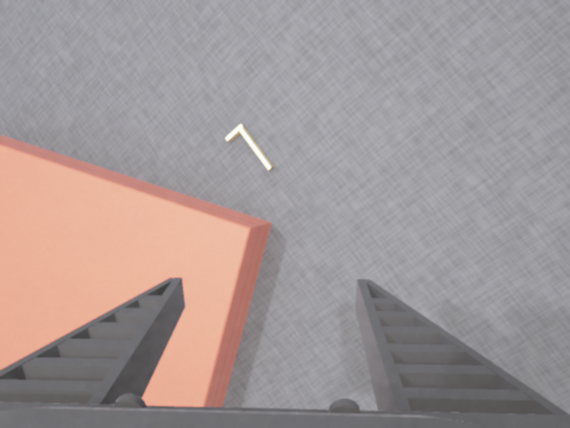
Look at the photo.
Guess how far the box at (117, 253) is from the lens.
230 mm.

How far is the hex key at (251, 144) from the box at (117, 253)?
107 mm.

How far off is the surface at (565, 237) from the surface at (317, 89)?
156 mm.

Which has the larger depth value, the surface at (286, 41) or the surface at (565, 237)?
The surface at (286, 41).

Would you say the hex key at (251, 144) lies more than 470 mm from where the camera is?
No.

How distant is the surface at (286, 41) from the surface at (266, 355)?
200 mm.

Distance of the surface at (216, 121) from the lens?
245 mm.

